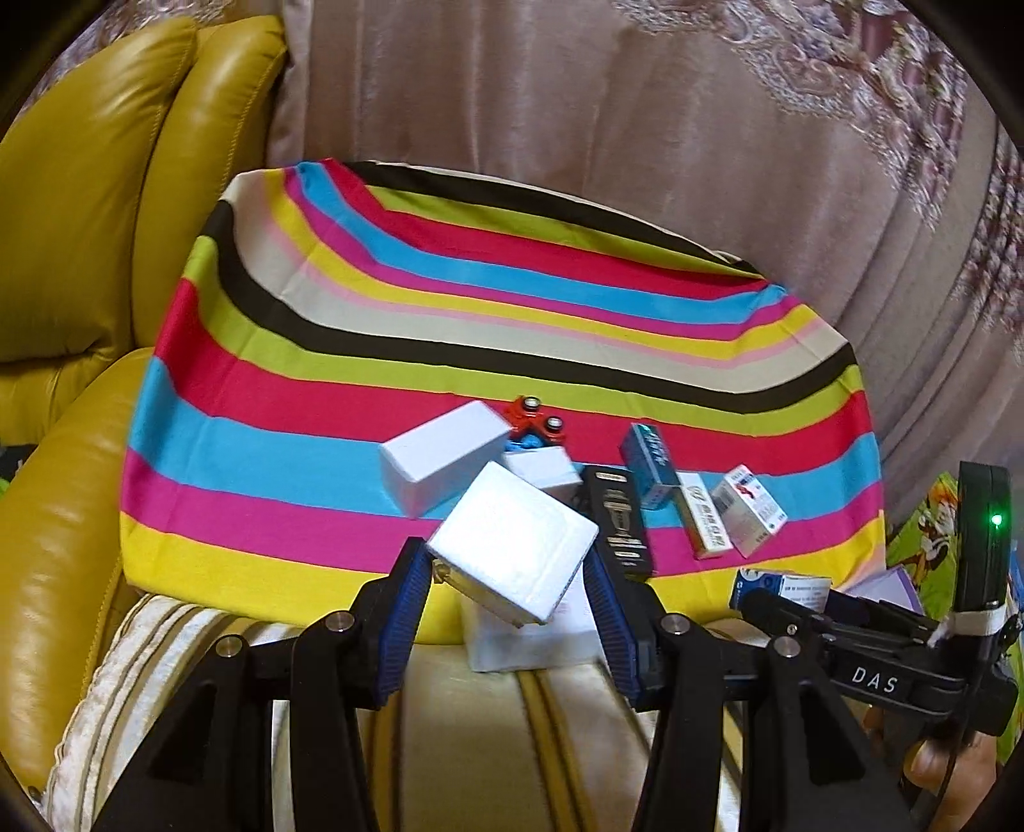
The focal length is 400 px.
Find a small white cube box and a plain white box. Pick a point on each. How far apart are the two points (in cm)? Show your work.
Small white cube box: at (549, 469), depth ~ 25.5 cm
Plain white box: at (428, 463), depth ~ 23.4 cm
Gap in the image plane ~ 7.5 cm
Depth gap = 25.5 - 23.4 = 2.1 cm
Distance = sqrt(gap in the image plane**2 + depth gap**2) = sqrt(7.5**2 + 2.1**2) = 7.8 cm
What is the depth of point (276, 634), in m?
0.158
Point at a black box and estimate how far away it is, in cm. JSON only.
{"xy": [606, 498], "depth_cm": 25.0}
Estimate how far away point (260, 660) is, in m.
0.065
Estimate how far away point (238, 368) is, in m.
0.285
